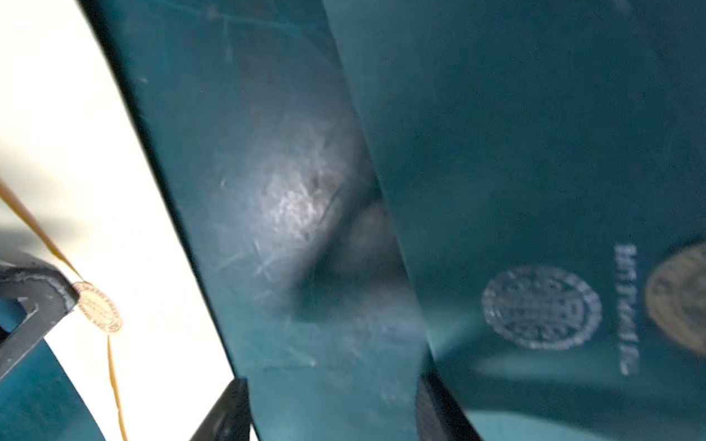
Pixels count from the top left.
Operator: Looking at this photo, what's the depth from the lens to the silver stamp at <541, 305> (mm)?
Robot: Roughly 79 mm.
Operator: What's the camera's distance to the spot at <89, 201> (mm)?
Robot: Close to 106 mm.
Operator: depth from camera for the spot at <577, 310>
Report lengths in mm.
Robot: About 77 mm.
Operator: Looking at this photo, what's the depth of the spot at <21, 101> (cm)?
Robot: Depth: 9.2 cm.
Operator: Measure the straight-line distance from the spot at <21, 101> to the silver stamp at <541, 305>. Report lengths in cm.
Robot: Estimated: 13.4 cm.
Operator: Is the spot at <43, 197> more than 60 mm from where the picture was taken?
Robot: Yes
